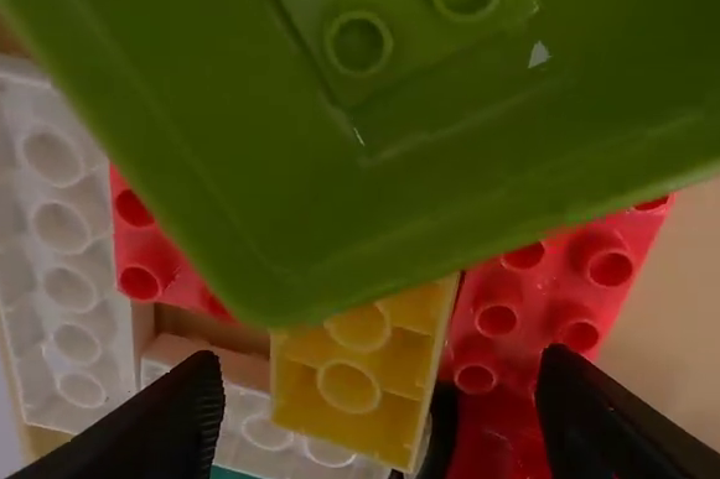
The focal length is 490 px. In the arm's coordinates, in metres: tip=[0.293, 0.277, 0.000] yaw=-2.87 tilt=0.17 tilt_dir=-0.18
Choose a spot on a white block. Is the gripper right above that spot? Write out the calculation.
White block: at (58, 230)
Spot straight below the gripper: (381, 374)
Offset right in the picture ≈ -0.074 m
Offset up in the picture ≈ 0.022 m
Picture right, in the arm's axes = (cos(yaw), sin(yaw)) = (cos(-2.87), sin(-2.87)) = (-0.963, -0.268)
Picture up, in the arm's axes = (-sin(yaw), cos(yaw)) = (0.268, -0.963)
Move = offset right × picture right + offset up × picture up = -0.074 × (-0.963, -0.268) + 0.022 × (0.268, -0.963) = (0.077, -0.001) m
Target = tip + move = (0.293, 0.277) + (0.077, -0.001) = (0.370, 0.276) m
Length of the move = √(0.077² + (-0.001)²) = 0.077 m
Lined up (within 0.02 m)? 0.077 ≥ 0.02, so no
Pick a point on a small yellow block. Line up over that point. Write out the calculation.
Small yellow block: at (350, 380)
Spot straight below the gripper: (381, 374)
Offset right in the picture ≈ -0.006 m
Offset up in the picture ≈ 0.002 m
Picture right, in the arm's axes = (cos(yaw), sin(yaw)) = (cos(-2.87), sin(-2.87)) = (-0.963, -0.268)
Picture up, in the arm's axes = (-sin(yaw), cos(yaw)) = (0.268, -0.963)
Move = offset right × picture right + offset up × picture up = -0.006 × (-0.963, -0.268) + 0.002 × (0.268, -0.963) = (0.006, 0.000) m
Target = tip + move = (0.293, 0.277) + (0.006, 0.000) = (0.299, 0.277) m
Length of the move = √(0.006² + 0.000²) = 0.006 m
Lined up already (within 0.02 m)? 0.006 < 0.02, so yes
